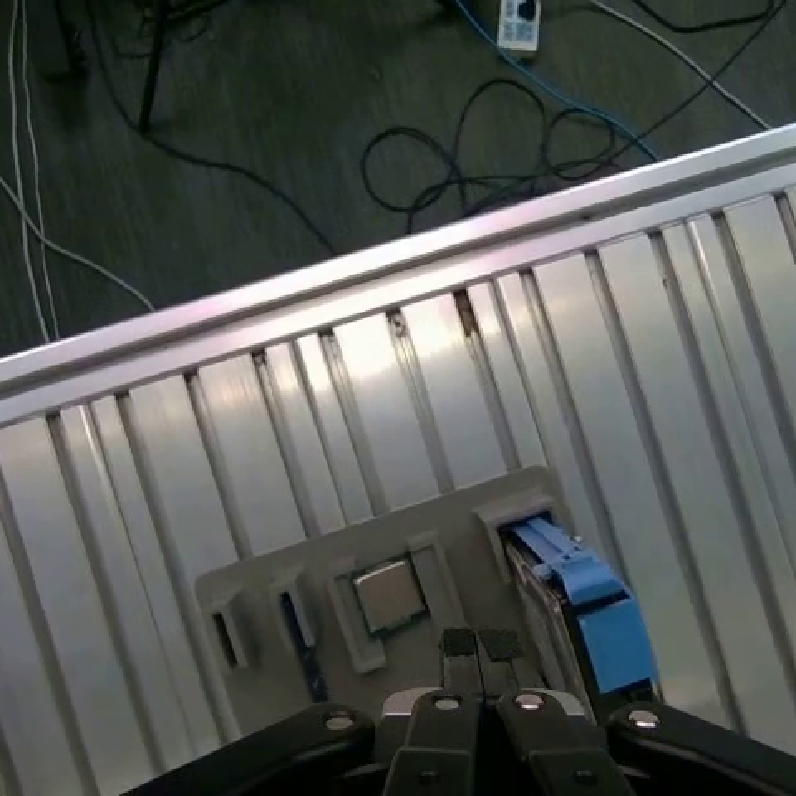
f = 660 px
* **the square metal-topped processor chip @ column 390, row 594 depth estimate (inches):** 14.0
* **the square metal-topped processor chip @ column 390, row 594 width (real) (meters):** 0.031
